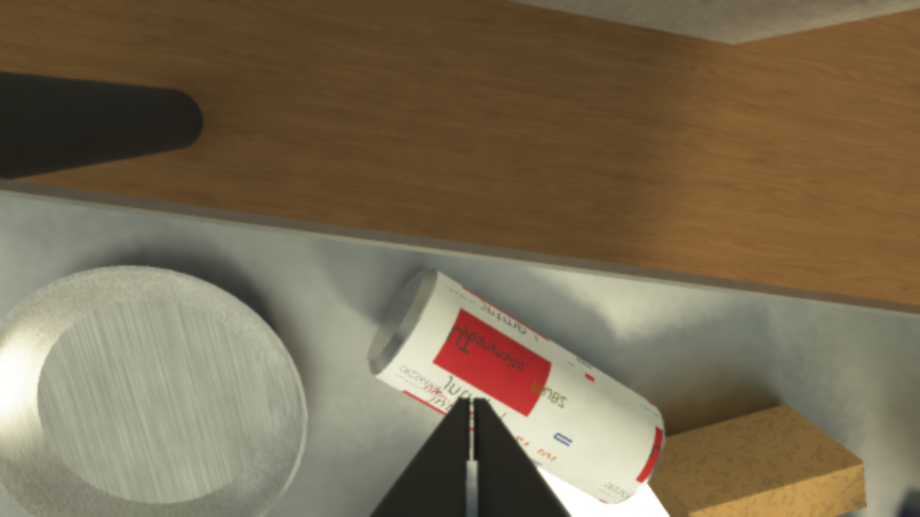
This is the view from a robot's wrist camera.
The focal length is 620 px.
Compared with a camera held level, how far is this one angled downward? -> 75°
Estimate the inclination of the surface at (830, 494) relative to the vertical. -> 90°
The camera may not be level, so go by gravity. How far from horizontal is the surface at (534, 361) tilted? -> 46°
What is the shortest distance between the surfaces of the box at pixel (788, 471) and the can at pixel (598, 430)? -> 0.7in
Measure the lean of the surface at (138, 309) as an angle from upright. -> 90°
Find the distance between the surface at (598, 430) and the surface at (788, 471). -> 3.7in
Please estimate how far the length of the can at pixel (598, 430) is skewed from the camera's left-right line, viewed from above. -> 34°
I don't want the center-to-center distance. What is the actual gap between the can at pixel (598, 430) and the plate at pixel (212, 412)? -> 1.3in
